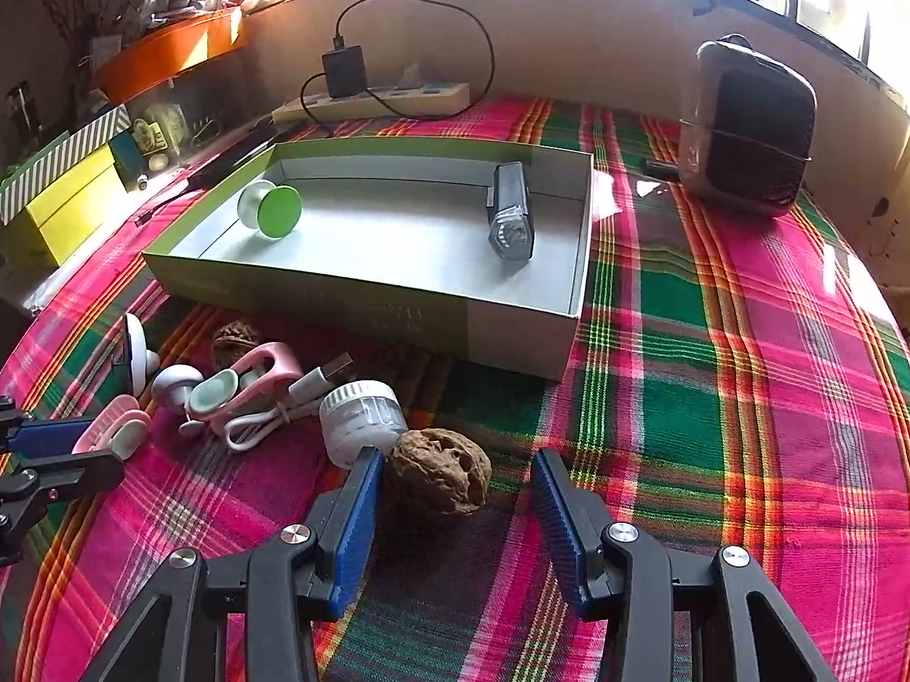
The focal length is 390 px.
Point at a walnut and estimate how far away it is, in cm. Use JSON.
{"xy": [437, 471], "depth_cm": 10.2}
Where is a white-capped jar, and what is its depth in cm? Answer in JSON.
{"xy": [359, 413], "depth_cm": 11.7}
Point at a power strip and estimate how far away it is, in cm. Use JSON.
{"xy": [437, 99], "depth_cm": 36.3}
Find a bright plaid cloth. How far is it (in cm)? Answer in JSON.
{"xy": [729, 399], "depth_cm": 13.8}
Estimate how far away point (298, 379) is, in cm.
13.9
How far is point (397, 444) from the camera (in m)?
0.112
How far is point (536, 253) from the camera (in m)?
0.198
